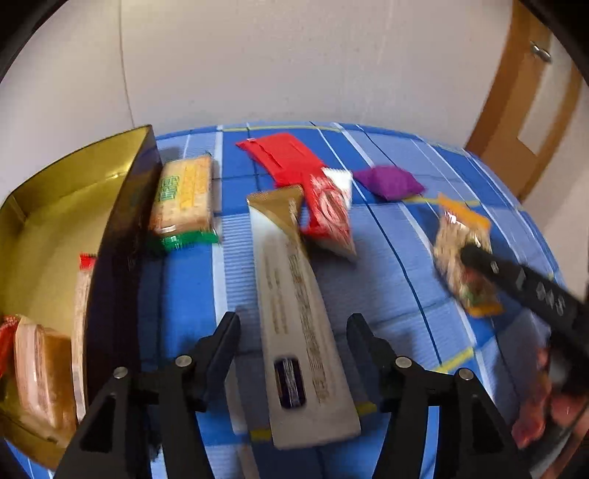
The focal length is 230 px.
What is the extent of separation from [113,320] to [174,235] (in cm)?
7.6

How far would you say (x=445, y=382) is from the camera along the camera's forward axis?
61mm

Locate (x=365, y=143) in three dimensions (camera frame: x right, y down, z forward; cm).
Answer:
(10.1, -15.6, 27.4)

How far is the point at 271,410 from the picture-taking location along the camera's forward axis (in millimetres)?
83

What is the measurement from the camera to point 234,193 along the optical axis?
7.40 inches

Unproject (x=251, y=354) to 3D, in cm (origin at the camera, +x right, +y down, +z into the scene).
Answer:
(-2.3, 5.4, 11.6)

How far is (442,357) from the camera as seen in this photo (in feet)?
0.393

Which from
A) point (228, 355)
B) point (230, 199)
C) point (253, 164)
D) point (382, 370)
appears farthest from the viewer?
point (253, 164)

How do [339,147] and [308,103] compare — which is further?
[308,103]

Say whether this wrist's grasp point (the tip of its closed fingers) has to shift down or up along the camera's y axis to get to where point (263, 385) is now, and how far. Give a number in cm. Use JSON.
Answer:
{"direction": "down", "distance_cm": 3.4}

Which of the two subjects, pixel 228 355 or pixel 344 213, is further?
pixel 344 213

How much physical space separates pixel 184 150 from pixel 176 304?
0.621 feet

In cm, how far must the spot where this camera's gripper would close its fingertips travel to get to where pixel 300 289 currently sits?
2.1

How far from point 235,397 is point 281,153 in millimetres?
207

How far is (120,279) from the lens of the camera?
0.323ft

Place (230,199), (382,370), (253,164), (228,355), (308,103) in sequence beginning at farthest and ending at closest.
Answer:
(308,103) → (253,164) → (230,199) → (228,355) → (382,370)

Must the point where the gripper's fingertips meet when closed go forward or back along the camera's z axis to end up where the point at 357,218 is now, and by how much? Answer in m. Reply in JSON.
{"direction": "forward", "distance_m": 0.055}

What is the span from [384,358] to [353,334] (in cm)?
2.6

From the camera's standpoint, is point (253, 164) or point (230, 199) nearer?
point (230, 199)

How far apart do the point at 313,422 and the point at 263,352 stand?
0.041 m

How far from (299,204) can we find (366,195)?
0.085m

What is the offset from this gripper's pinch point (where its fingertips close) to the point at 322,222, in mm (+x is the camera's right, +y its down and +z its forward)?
(20, -57, 17)

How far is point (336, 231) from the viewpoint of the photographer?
0.146 metres

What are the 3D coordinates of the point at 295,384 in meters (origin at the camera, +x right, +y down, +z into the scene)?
(0.001, 0.056, 0.089)

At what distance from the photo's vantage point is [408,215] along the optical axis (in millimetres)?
197

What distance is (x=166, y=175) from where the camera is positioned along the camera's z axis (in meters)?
0.169

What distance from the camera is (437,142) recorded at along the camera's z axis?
1.124 feet
